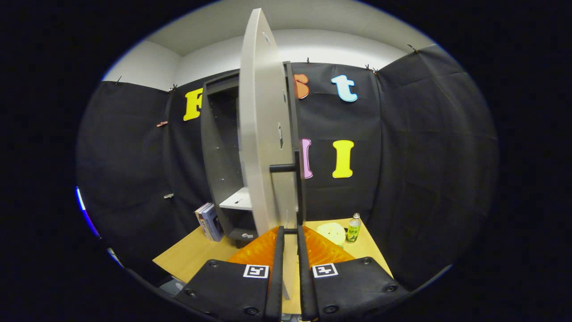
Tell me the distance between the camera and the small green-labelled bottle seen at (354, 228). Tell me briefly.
Roughly 63 centimeters from the viewpoint.

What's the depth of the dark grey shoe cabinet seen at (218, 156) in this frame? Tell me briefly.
About 60 centimeters.

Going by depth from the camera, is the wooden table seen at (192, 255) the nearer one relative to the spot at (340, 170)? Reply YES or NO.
YES.

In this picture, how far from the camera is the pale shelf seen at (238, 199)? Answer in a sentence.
It's 63 centimeters away.

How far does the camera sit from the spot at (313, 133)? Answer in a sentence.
I'd say 98 centimeters.

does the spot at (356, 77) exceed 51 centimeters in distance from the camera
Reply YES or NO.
YES.

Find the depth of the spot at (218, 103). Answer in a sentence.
It's roughly 57 centimeters from the lens.

